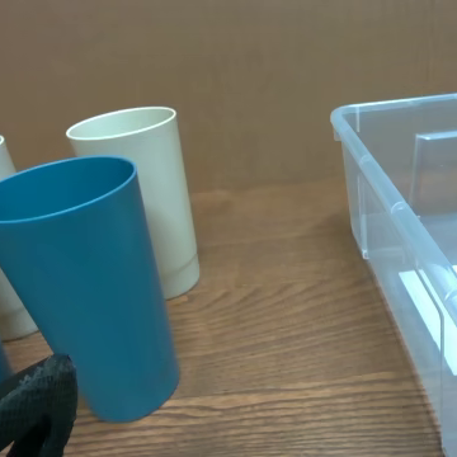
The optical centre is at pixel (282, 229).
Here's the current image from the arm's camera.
Write the position of the blue cup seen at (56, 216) relative to the camera as x, y, z, in millimetres, using the axes x right, y down, z forward.
Answer:
(-110, -7, 199)
